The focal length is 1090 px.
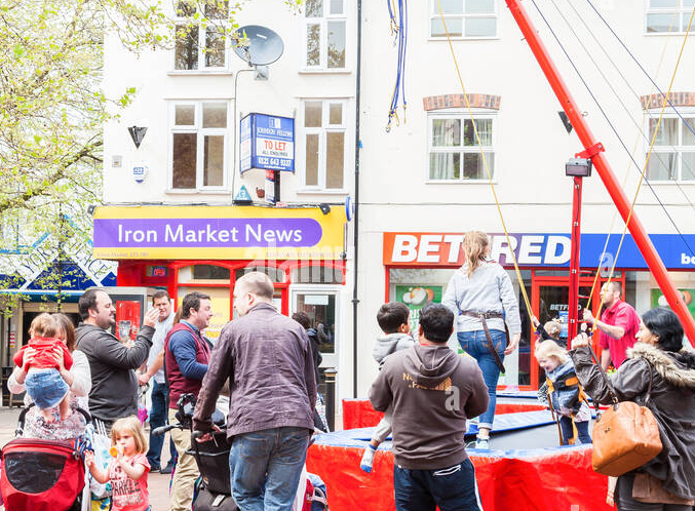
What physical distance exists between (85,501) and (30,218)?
18.5m

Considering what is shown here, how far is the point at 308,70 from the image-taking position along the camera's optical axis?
78.5ft

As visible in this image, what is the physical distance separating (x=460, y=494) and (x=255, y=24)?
18.7m

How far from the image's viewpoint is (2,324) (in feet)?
126

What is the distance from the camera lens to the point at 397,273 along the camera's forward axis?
77.5 ft

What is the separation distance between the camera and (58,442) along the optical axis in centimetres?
700

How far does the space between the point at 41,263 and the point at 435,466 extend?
2319 cm

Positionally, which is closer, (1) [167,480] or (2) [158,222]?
(1) [167,480]

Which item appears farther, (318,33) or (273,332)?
(318,33)

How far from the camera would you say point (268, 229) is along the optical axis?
2353 cm

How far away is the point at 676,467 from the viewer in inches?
236

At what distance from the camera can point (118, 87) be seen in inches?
970

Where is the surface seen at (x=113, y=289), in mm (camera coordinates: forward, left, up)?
(25339, 5492, -808)

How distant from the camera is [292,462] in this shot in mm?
6941

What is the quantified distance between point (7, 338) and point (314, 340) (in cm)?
2911

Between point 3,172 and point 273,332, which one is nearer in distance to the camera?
point 273,332

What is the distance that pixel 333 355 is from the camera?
2326 centimetres

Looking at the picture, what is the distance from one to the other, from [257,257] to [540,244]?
6083mm

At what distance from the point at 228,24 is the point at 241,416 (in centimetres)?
678

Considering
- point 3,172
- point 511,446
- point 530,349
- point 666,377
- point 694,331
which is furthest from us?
point 530,349

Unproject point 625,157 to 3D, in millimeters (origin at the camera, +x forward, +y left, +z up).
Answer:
(22741, -5687, 1992)

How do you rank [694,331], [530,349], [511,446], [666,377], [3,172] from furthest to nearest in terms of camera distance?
[530,349]
[3,172]
[694,331]
[511,446]
[666,377]

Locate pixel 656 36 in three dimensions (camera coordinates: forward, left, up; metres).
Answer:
(22.81, -6.29, 4.45)
